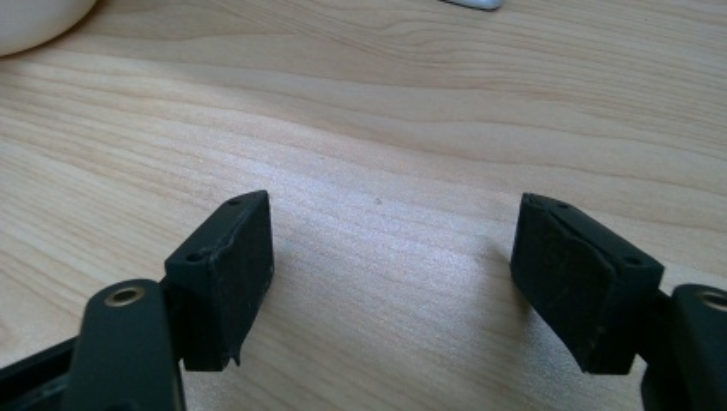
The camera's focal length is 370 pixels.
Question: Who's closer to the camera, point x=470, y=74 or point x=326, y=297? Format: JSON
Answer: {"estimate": "point x=326, y=297"}

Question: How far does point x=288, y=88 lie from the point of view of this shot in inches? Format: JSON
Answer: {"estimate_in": 5.4}

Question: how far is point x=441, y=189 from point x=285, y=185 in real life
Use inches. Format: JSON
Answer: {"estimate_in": 1.9}

